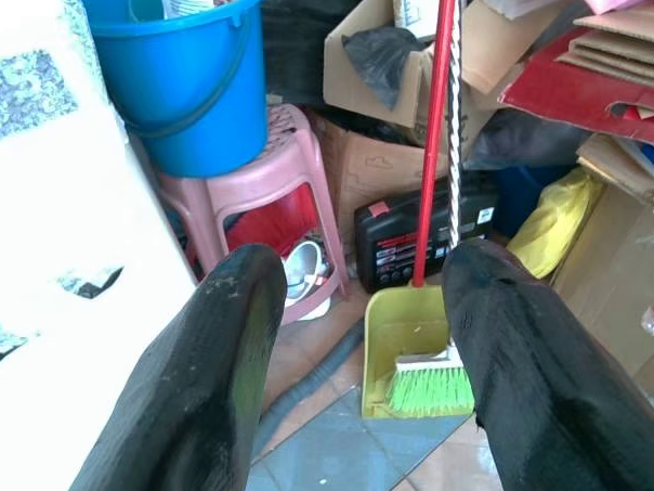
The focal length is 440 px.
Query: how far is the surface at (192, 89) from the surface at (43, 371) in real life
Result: Approx. 36.8 centimeters
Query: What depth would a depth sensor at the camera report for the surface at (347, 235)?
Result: Approx. 102.5 centimeters
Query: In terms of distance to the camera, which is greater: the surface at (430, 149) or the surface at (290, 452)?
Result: The surface at (290, 452)
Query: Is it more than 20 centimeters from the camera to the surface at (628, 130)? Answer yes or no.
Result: Yes
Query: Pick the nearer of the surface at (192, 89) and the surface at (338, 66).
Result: The surface at (192, 89)
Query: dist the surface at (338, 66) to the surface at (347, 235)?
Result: Approx. 38.3 centimeters
